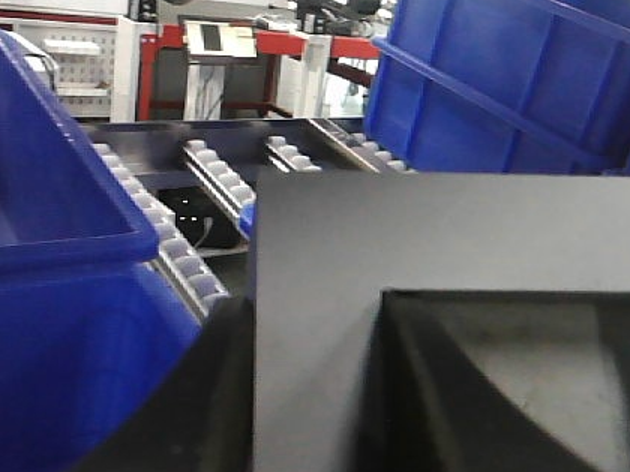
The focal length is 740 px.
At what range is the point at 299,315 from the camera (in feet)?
0.373

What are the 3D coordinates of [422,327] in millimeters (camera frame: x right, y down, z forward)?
(15, 13, 107)

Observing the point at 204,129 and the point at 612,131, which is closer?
the point at 612,131

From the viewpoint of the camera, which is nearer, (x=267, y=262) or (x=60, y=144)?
(x=267, y=262)

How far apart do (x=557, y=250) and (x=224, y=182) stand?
0.890 m

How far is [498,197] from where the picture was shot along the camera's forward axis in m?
0.151

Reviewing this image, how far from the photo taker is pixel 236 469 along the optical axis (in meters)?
0.095

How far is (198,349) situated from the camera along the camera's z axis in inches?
4.13

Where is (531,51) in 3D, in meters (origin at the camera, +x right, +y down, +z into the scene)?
(0.291, -0.246, 0.973)

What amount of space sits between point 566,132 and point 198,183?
0.503 m

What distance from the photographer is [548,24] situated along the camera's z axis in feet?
3.077

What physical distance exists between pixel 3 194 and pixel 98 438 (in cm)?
37.5

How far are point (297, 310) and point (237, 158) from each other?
1049mm

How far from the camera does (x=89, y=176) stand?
58.4cm

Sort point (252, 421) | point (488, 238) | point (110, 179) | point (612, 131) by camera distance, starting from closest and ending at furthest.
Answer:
1. point (252, 421)
2. point (488, 238)
3. point (110, 179)
4. point (612, 131)

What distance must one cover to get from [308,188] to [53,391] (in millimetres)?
435

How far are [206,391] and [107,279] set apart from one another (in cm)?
40.6

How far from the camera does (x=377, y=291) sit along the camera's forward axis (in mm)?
117

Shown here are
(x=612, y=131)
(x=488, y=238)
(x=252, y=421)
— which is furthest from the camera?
(x=612, y=131)

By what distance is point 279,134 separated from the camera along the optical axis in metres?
1.193

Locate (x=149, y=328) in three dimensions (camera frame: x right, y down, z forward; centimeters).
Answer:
(-10.5, 5.9, 48.2)

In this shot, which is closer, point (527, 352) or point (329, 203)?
point (329, 203)

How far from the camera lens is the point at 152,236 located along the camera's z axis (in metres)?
0.511
